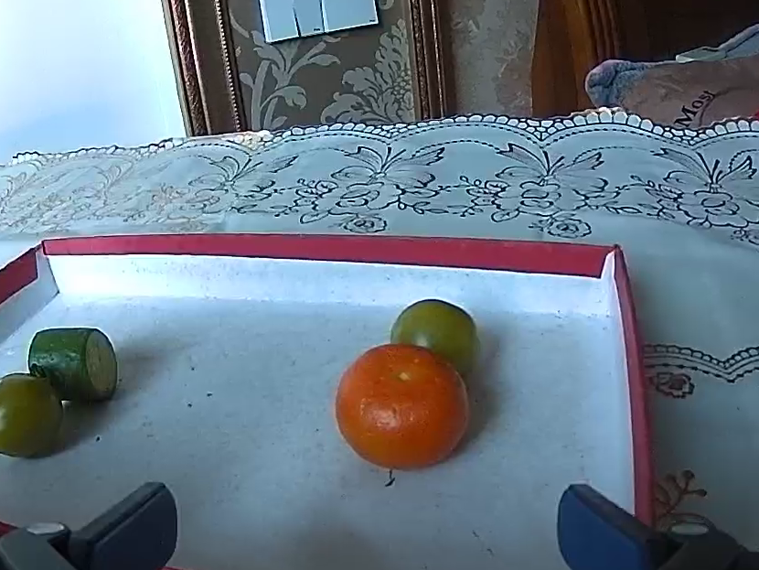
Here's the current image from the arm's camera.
**Question:** To reach the tray near column 237, row 335, which way would the orange fruit near column 399, row 401 need to slide across the image, right or left?
**Answer:** left

**Question:** Is the orange fruit near column 399, row 401 less broad than 0.059 meters? Reply YES or NO.
**Answer:** YES

**Question:** Which way, left or right, should the tray near column 237, row 335 be dragged across the image to reach the green fruit near column 440, row 327?
**Answer:** right

**Question:** If the gripper picked up the orange fruit near column 399, row 401, would it bring it closer to the camera or farther from the camera to place it at the tray near column 237, row 335?
**Answer:** farther

